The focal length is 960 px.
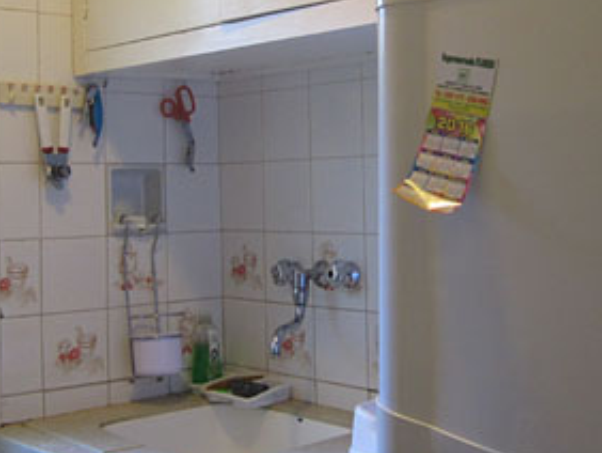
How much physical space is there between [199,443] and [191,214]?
21.2 inches

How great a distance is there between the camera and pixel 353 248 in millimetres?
2029

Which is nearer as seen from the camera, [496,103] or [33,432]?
[496,103]

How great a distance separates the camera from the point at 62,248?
2.10 metres

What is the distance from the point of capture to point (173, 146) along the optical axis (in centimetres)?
229

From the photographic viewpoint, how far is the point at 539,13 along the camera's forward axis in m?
0.81

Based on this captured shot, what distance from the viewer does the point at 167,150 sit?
228 cm

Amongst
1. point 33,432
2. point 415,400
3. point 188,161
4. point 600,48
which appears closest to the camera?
point 600,48

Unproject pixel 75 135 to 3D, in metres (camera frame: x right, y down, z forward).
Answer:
(-0.50, -0.20, 2.11)

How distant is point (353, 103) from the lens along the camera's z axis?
6.61 feet

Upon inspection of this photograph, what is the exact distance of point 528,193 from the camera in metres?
0.82

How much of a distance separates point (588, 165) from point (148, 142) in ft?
5.20

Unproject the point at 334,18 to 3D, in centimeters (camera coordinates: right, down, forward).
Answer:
(5, -33, 150)

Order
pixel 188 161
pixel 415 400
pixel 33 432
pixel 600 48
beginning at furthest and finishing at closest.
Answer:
pixel 188 161 > pixel 33 432 > pixel 415 400 > pixel 600 48

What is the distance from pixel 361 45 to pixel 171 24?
15.1 inches

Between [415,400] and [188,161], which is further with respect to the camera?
[188,161]

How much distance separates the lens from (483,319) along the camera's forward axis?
2.80 ft

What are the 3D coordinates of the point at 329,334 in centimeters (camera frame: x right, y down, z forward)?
(6, 23, 209)

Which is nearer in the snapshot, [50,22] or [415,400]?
[415,400]

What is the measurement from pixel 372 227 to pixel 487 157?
1136mm

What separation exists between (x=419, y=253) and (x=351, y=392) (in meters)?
1.20

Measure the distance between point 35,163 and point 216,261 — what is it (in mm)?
535

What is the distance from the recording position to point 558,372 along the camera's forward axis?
2.63 feet
